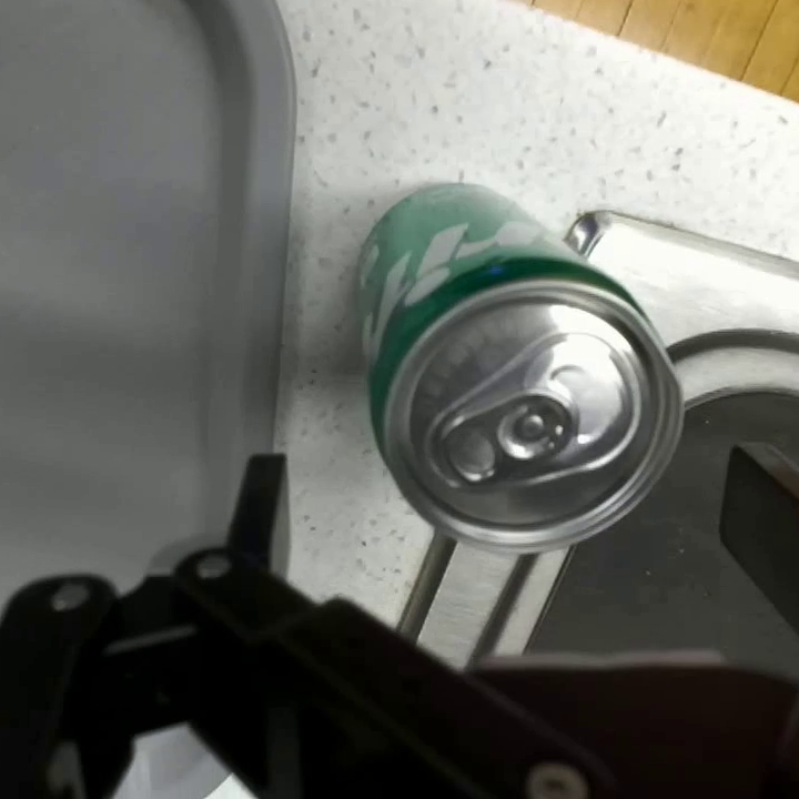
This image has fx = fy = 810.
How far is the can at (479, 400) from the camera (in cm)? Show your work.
True size ≈ 5.3 cm
Endpoints: (405, 497), (586, 262)
Size in pixels = √((586 - 405)² + (497 - 262)²) = 297 px
Distance from the camera = focal length × true size / size in pixels = 810 × 5.3 / 297 = 14.5 cm
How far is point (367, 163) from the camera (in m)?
0.227
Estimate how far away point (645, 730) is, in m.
0.084
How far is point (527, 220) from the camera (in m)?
0.175
